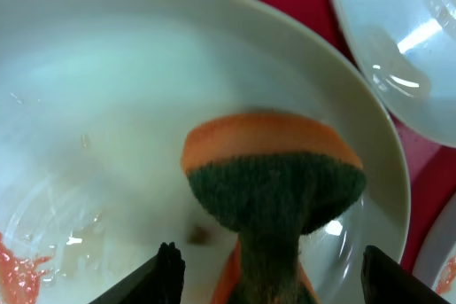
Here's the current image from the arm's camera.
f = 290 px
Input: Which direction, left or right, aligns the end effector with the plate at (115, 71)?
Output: left
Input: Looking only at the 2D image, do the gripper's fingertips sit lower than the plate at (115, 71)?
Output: yes
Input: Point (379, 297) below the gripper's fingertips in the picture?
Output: yes
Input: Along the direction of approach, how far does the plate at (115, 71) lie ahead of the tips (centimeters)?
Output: 1.4
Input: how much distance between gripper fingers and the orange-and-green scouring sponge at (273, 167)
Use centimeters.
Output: 3.8
